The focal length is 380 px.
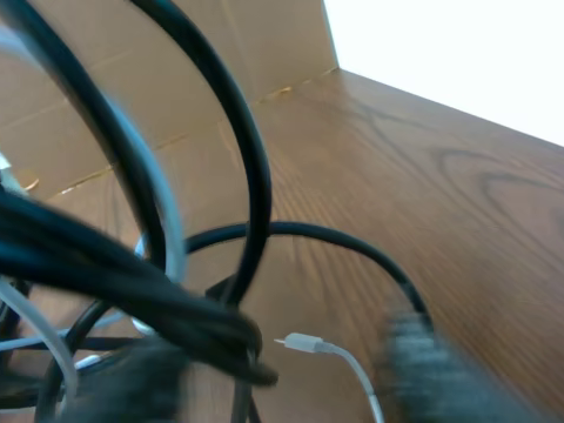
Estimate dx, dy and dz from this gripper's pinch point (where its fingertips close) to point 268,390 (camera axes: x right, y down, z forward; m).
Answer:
(-0.011, 0.121, 0.234)

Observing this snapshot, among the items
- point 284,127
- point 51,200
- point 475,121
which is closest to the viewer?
point 475,121

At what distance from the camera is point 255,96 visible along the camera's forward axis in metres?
0.935

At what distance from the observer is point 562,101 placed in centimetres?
42.9

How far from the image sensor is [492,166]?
1.533 ft

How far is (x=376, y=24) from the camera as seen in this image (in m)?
0.717

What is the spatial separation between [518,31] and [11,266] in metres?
0.538

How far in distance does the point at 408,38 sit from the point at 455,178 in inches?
12.02

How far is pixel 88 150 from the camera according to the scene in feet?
2.875

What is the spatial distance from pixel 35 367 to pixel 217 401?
261mm

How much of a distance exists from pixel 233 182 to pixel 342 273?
0.308 metres

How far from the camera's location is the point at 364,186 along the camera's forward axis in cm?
52.1

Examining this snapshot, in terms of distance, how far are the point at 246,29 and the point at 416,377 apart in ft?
2.953

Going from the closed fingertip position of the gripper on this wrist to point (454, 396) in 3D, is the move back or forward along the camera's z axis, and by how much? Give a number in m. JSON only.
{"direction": "back", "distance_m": 0.030}

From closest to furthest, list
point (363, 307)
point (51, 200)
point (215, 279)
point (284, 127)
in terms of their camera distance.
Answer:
point (363, 307), point (215, 279), point (284, 127), point (51, 200)

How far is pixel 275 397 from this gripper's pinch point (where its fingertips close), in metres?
0.258

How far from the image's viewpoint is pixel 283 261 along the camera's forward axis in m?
0.453

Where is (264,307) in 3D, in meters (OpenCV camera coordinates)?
(-0.018, 0.102, 0.407)

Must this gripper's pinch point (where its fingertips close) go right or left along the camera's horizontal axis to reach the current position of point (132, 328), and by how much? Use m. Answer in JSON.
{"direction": "left", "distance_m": 0.176}

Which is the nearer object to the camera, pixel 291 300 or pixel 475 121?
pixel 291 300

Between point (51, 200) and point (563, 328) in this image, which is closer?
point (563, 328)

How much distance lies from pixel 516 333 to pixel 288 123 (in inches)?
22.80

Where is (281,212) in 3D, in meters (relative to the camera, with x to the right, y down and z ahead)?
(-0.001, 0.001, 0.539)

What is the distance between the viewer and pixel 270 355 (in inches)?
14.03

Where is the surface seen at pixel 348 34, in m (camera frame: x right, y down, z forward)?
(0.147, -0.393, 0.843)

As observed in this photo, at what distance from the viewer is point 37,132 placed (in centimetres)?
82.4
